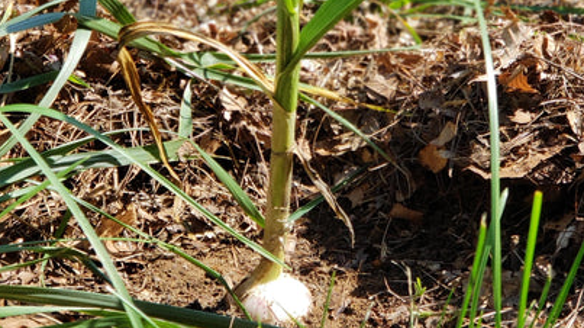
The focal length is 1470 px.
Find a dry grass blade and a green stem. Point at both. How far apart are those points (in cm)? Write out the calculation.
Dry grass blade: at (196, 37), depth ≈ 80.3 cm
Green stem: at (284, 3), depth ≈ 77.4 cm
Gap in the image plane ≈ 5.1 cm
Depth gap = 80.3 - 77.4 = 2.9 cm
Total distance = √(gap in the image plane² + depth gap²) = √(5.1² + 2.9²) = 5.9 cm
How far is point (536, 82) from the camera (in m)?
0.903
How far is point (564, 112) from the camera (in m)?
0.886
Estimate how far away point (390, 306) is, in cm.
85.7
